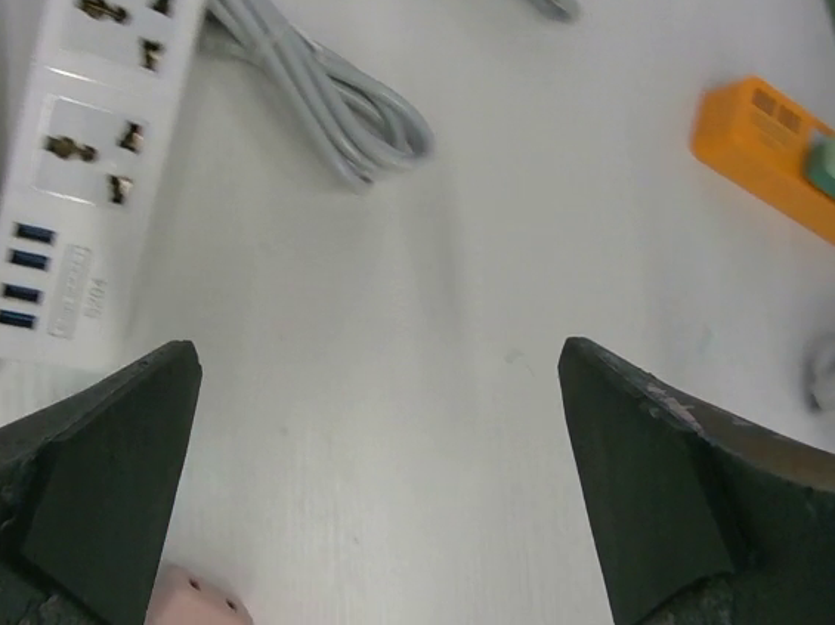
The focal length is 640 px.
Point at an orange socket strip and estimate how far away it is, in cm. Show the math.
Location: (757, 130)
Opposite edges: (773, 205), (826, 126)
Size in the image = sqrt((826 - 773)^2 + (205 - 126)^2) = 95 px
Actual size: about 5.6 cm
Distance from the camera = focal length * actual size / size in the image = 640 * 5.6 / 95 = 37.7 cm
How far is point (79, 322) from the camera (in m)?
0.23
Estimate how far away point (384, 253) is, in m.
0.31
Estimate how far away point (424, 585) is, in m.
0.30
